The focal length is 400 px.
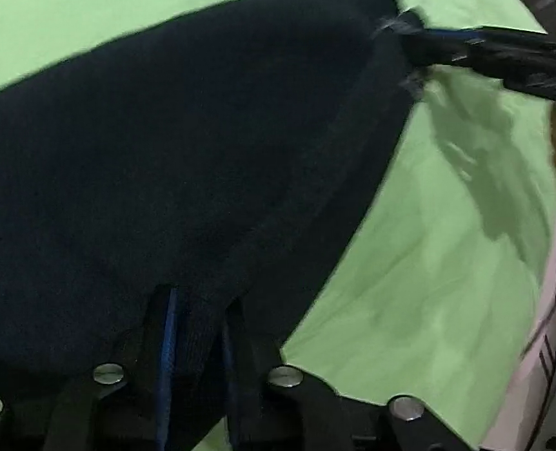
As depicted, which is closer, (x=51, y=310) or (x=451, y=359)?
(x=51, y=310)

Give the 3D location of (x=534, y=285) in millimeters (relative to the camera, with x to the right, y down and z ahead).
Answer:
(225, 54, 291)

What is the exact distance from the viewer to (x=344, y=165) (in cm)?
17.0

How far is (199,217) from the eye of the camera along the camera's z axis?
144 mm

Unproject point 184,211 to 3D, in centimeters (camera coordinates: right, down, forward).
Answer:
(-3.4, -0.5, 14.2)

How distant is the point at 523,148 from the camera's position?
317 mm

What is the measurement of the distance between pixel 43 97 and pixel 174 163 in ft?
0.181

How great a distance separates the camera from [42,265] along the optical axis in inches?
4.56

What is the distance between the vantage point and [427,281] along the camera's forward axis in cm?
21.1

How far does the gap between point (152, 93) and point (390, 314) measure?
0.150 m

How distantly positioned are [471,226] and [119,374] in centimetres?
23.8

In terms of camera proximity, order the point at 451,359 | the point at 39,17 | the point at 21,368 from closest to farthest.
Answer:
the point at 21,368 → the point at 39,17 → the point at 451,359

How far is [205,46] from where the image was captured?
0.153 metres

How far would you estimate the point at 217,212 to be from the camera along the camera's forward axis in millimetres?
147

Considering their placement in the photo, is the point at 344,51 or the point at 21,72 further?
the point at 344,51

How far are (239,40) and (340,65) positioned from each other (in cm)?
5.1

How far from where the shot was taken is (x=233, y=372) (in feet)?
0.279

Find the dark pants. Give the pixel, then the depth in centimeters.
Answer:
(50, 176), 12.0 centimeters
